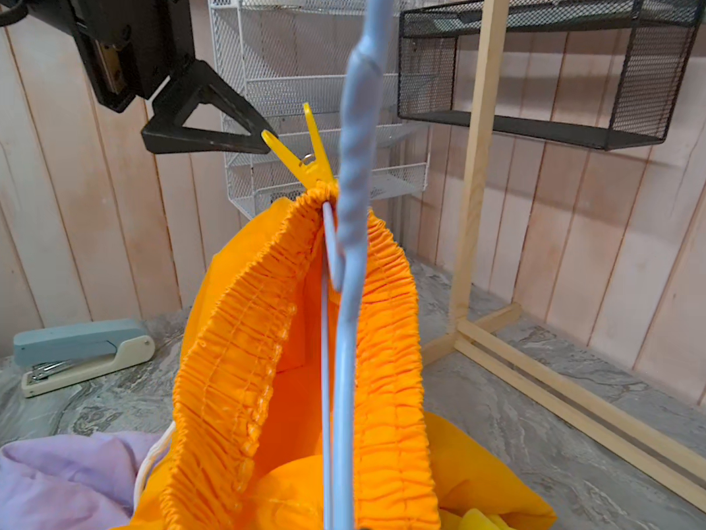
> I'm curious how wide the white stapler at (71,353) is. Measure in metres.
~0.065 metres.
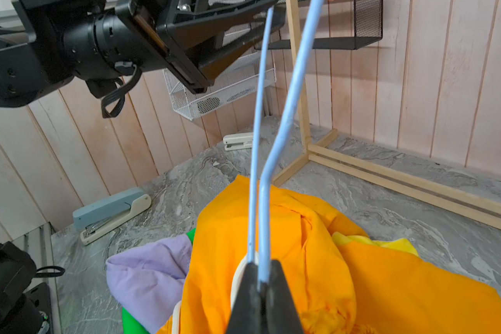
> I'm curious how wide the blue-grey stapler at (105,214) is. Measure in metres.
~0.065 metres.
